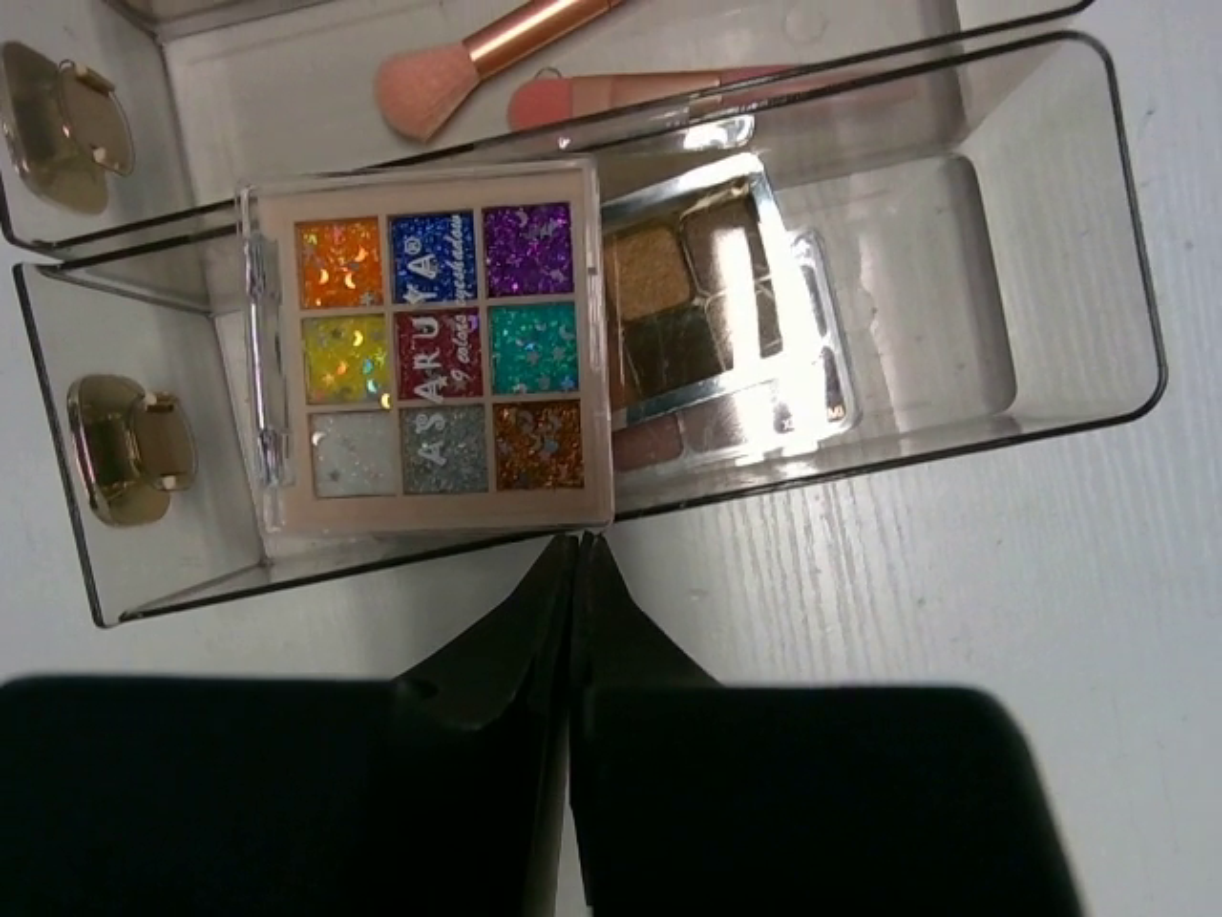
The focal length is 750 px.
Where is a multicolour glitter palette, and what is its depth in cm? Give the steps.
Pixel: (436, 354)
Edges: (419, 171), (439, 530)
Apparent size = √((439 - 419)² + (530 - 171)²) = 360 px
Real size ≈ 7.1 cm
Distance = focal length × real size / apparent size = 750 × 7.1 / 360 = 14.8 cm
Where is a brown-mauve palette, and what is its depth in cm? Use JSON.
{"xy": [716, 318], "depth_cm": 17.6}
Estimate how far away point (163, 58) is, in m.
0.216
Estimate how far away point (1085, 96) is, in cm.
15.4
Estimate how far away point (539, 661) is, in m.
0.085
